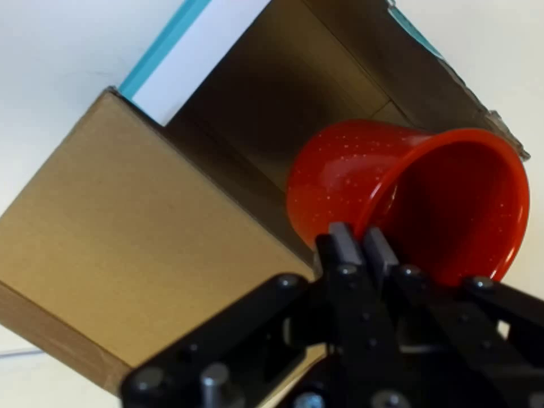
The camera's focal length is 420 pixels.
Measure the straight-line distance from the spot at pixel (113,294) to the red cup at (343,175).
7 in
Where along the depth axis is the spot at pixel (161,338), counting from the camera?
12 in
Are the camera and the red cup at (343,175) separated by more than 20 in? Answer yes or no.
No
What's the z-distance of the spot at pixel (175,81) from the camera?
9 in
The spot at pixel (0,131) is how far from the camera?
16 in
